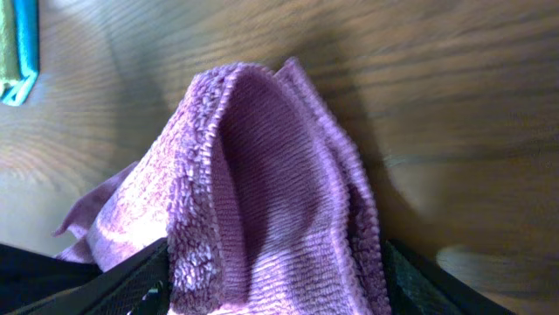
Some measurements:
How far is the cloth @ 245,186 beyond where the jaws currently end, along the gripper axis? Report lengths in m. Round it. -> 0.02
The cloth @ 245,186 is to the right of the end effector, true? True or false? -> False
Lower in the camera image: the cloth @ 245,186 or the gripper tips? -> The gripper tips
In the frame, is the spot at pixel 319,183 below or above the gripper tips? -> Above
